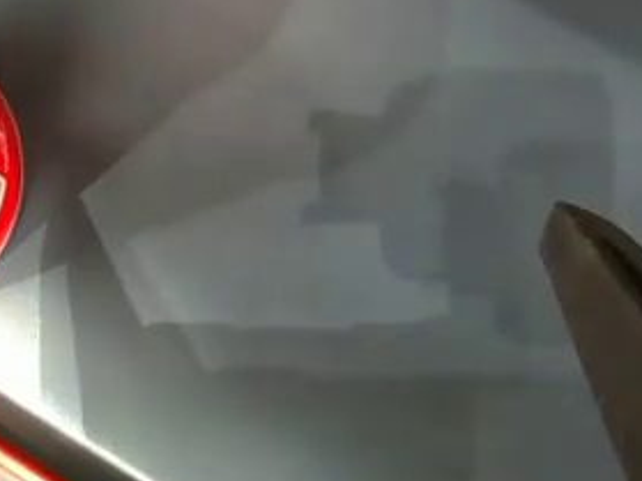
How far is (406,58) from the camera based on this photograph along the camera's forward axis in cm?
17.7

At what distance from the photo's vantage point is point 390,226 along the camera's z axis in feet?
0.558

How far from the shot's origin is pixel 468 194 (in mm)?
174

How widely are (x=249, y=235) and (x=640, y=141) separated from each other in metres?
0.089

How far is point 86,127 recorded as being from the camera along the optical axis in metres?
0.163

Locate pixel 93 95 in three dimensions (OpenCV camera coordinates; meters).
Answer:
(-0.051, -0.032, 0.165)

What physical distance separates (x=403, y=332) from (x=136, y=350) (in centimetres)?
5.7

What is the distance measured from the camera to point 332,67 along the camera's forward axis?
0.571 feet

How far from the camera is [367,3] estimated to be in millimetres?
178

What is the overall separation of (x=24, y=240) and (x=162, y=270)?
1.22 inches

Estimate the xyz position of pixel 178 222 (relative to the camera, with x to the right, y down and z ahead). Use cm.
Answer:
(-3.1, -0.4, 16.3)

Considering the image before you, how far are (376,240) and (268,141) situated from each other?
3.2 cm

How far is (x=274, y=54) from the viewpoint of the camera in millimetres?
173

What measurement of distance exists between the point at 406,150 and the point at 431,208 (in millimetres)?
14

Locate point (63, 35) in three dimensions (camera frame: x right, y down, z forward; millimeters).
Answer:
(-58, -46, 166)

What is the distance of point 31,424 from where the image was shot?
0.499 feet

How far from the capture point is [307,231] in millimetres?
167

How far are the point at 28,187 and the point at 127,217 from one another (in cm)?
2.3
